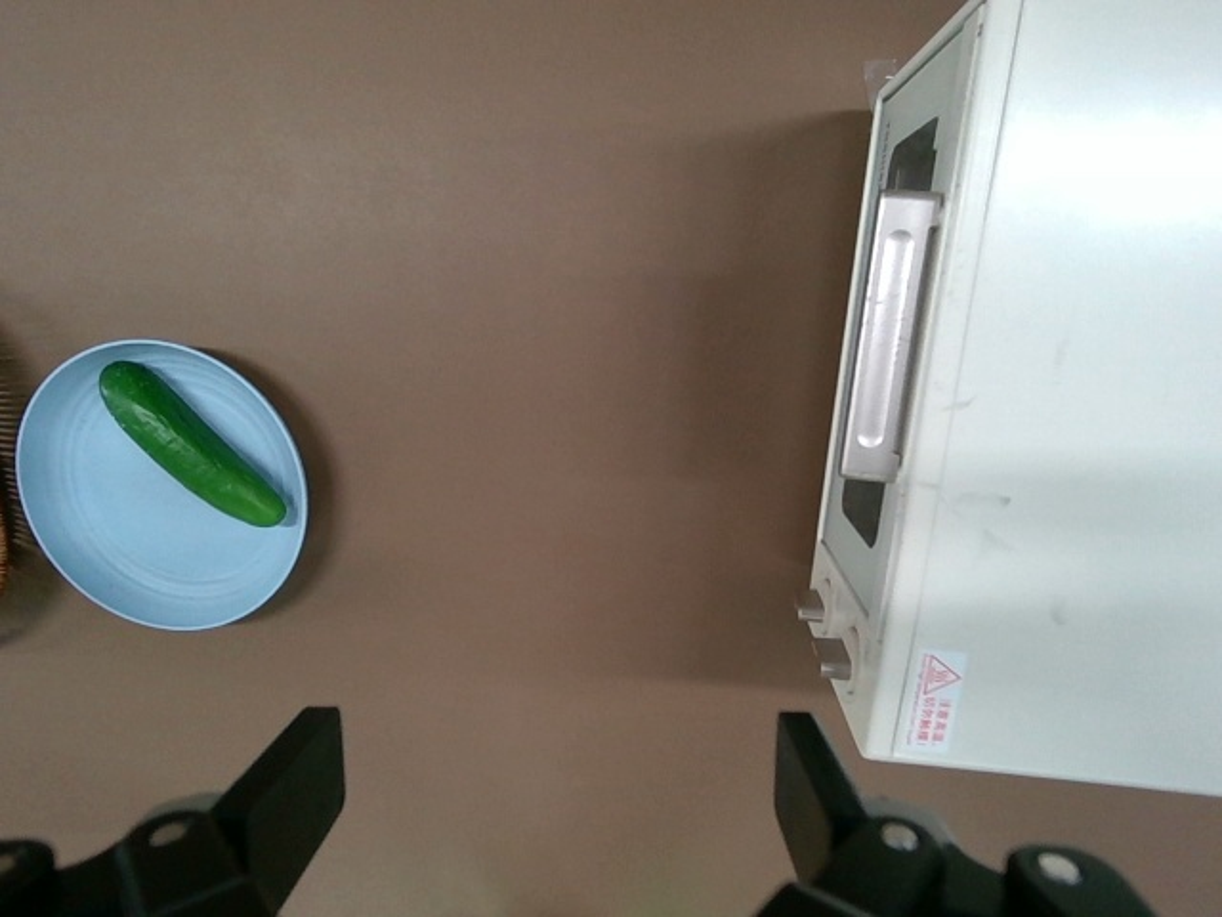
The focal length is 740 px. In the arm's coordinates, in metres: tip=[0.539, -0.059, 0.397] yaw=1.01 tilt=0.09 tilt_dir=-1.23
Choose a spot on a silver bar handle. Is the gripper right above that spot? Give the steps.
Silver bar handle: pixel (905, 220)
Spot straight below the gripper: (638, 424)
Offset right in the picture ≈ 0.128 m
Offset up in the picture ≈ 0.119 m
Picture right, in the arm's axes = (cos(yaw), sin(yaw)) = (cos(1.01), sin(1.01)) = (0.532, 0.847)
Picture up, in the arm's axes = (-sin(yaw), cos(yaw)) = (-0.847, 0.532)
Move = offset right × picture right + offset up × picture up = 0.128 × (0.532, 0.847) + 0.119 × (-0.847, 0.532) = (-0.033, 0.172) m
Target = tip + move = (0.539, -0.059) + (-0.033, 0.172) = (0.506, 0.113) m
Length of the move = √((-0.033)² + 0.172²) = 0.175 m
Lined up (within 0.02 m)? 0.175 ≥ 0.02, so no
